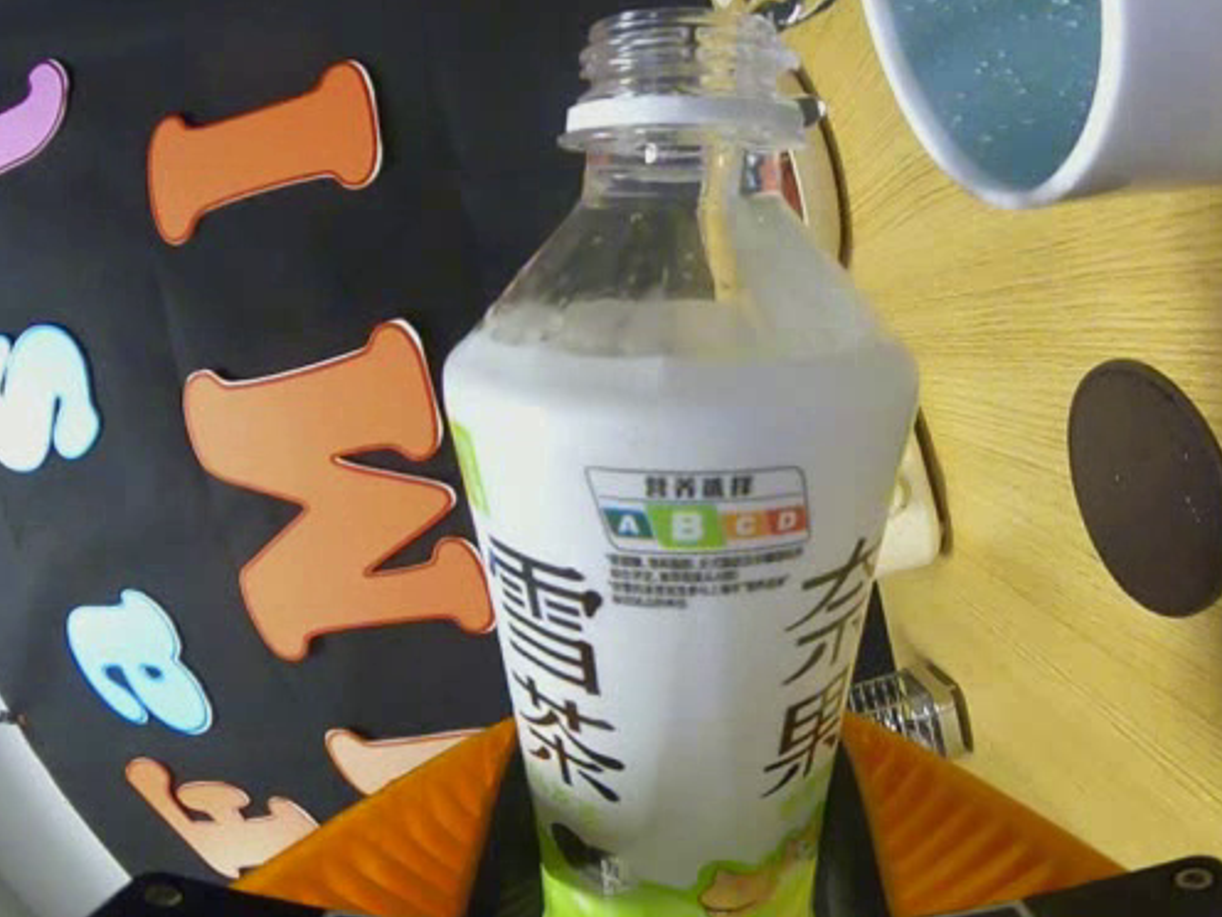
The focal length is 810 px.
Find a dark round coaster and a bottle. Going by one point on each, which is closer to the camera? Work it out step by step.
Dark round coaster: at (1156, 499), depth ≈ 24.1 cm
Bottle: at (673, 380), depth ≈ 7.7 cm
Compare the depths: 7.7 < 24.1
Closer: bottle
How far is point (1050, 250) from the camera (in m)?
0.284
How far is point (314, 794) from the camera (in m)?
0.798
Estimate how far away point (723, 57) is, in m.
0.089
